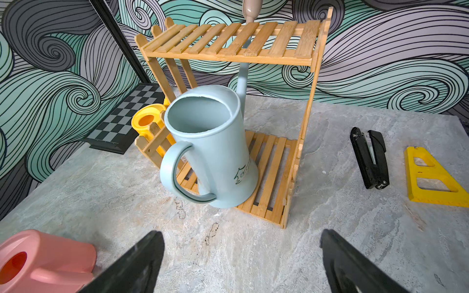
If the right half of the photo were blacked out, could you still see the black stapler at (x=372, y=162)? -> no
After a vertical flip of this frame, where would the black stapler appear: right or left? -> right
